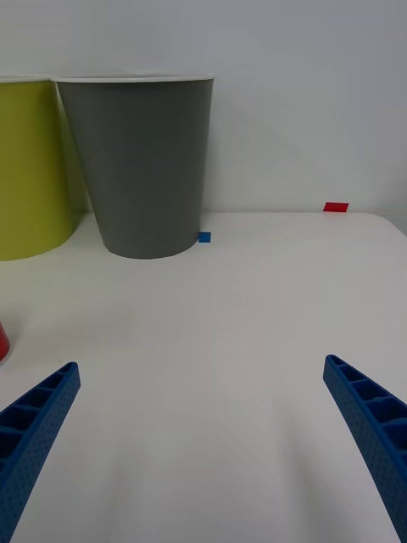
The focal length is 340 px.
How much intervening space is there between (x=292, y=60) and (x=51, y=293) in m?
0.479

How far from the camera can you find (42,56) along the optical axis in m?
0.499

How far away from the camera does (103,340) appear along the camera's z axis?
0.346 metres

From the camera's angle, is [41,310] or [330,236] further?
[330,236]

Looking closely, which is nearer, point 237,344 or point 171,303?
point 237,344

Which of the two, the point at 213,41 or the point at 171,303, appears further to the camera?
the point at 213,41

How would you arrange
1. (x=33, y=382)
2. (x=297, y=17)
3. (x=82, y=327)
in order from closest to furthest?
(x=33, y=382) < (x=82, y=327) < (x=297, y=17)

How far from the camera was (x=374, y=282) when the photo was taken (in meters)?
0.431

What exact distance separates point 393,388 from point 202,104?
36.8 centimetres

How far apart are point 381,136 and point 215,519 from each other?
590 millimetres

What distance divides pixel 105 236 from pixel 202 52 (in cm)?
31.0

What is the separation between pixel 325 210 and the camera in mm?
628

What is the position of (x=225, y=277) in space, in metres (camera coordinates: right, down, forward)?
(0.034, 0.005, 0.445)

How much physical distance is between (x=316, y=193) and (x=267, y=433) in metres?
0.471

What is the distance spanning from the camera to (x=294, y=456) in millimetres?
243

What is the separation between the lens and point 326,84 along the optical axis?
509 mm

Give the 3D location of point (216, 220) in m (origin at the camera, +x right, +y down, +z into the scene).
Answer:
(0.030, -0.097, 0.604)

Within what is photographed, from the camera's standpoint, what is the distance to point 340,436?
25.5cm

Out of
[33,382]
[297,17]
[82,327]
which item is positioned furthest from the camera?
[297,17]

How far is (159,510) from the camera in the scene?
0.214 m

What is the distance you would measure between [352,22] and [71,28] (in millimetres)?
402

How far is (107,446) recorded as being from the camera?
25.0 cm

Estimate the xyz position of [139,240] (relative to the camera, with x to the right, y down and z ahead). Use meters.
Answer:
(-0.085, -0.047, 0.468)
